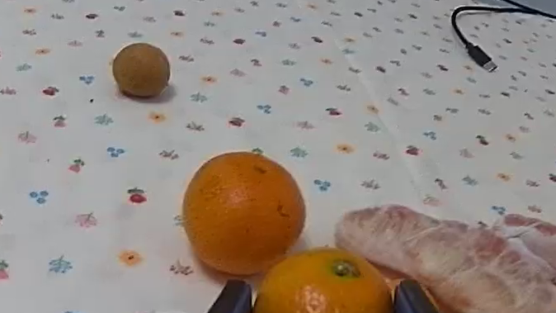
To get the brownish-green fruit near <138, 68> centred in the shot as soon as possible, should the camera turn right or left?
Left.
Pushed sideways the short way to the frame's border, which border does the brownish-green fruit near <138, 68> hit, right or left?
Left.
